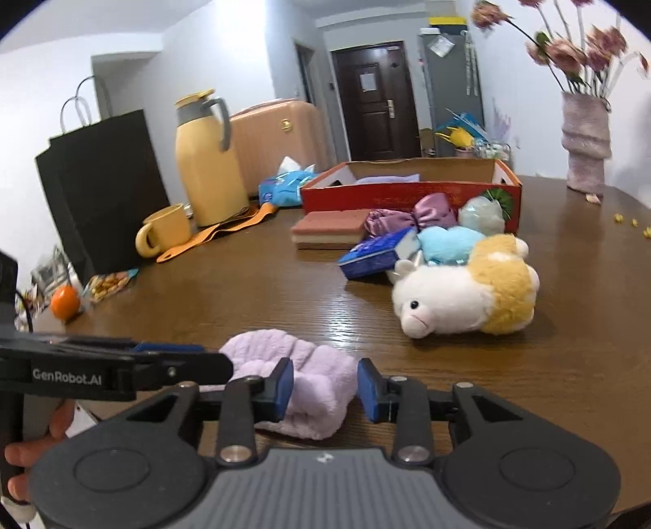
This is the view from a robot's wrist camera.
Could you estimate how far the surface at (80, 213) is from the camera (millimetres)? 409 mm
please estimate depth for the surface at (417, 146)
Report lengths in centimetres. 419.5 cm
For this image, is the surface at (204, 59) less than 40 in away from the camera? no
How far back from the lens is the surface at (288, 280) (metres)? 0.354 m
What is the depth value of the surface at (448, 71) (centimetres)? 217.8 cm
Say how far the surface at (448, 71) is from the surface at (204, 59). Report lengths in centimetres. 250.3 cm
